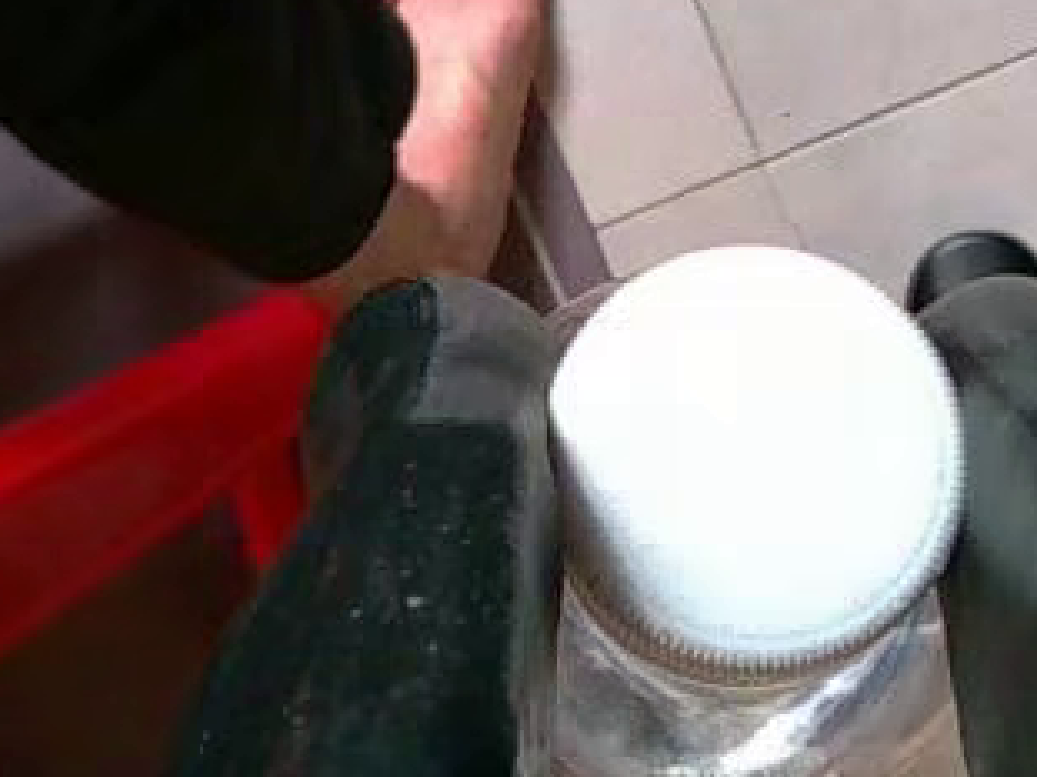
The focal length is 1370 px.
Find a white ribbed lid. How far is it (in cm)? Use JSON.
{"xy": [751, 411], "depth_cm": 8.5}
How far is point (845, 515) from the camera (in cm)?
8.2
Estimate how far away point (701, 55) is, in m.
0.675
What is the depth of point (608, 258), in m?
0.691
